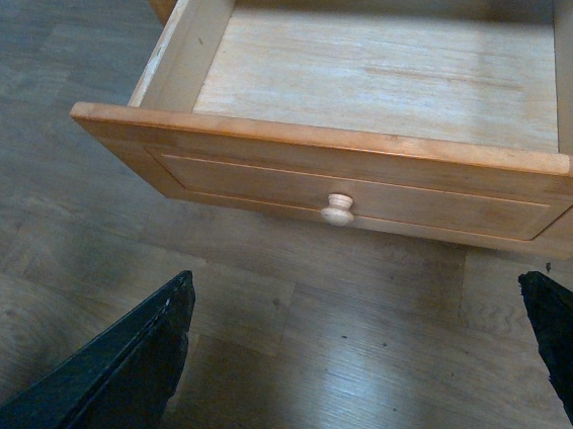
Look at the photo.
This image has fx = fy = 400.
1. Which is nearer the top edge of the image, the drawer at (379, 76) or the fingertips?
The drawer at (379, 76)
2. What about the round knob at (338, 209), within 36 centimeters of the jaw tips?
Yes
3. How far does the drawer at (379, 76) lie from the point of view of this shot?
38.3 centimeters
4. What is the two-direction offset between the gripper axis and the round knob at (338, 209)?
Right by 0.6 centimeters, then down by 8.8 centimeters
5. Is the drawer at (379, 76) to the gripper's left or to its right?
Right
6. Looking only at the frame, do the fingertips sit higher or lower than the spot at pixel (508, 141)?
Lower
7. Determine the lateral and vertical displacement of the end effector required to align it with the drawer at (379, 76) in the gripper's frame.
Right by 4.9 centimeters, then down by 2.7 centimeters
